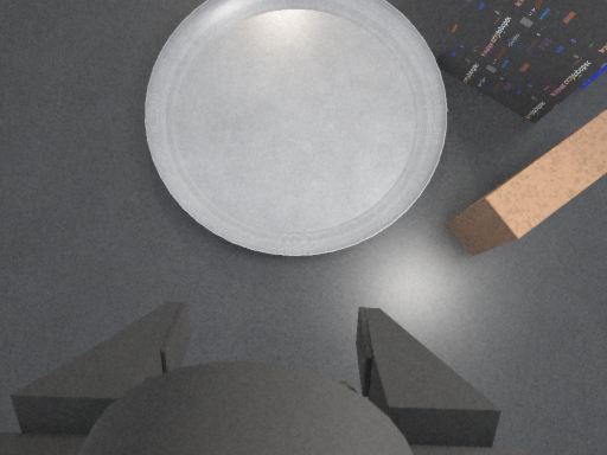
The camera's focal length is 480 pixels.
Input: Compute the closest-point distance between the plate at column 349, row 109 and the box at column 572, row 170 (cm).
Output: 3.6 cm.
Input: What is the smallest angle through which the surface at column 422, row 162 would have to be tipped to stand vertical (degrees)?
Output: 52 deg.
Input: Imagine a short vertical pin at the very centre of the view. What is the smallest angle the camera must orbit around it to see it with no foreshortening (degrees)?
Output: 79 deg.
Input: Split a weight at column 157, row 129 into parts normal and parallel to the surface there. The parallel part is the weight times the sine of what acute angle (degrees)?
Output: 42 deg.
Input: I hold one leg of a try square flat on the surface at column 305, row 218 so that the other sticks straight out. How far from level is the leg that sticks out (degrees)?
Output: 90 deg.
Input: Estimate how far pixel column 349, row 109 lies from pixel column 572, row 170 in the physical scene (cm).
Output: 20.2 cm.
